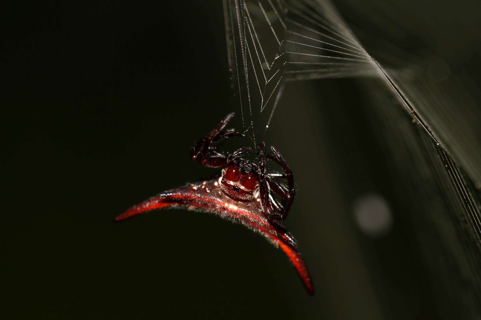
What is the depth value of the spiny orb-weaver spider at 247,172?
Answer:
3.8 centimetres
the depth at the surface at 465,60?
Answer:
4.2 centimetres
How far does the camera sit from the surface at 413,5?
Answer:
4.8 centimetres
